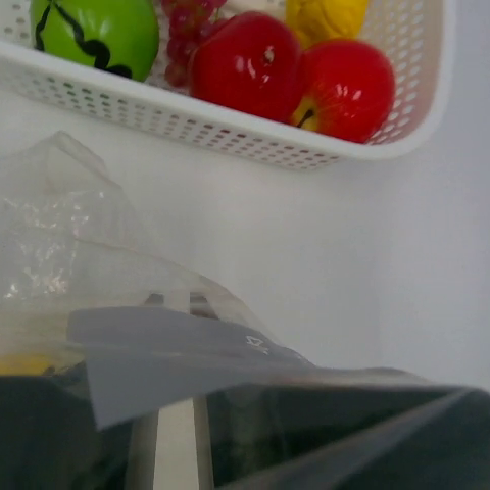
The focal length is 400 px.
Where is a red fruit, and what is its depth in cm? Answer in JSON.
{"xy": [243, 68], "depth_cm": 24.2}
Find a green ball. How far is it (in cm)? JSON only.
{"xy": [109, 36], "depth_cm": 23.5}
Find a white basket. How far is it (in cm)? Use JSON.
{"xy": [413, 31], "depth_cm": 30.7}
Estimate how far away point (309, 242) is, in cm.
32.2
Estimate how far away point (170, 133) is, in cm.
29.4
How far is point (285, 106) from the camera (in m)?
0.256
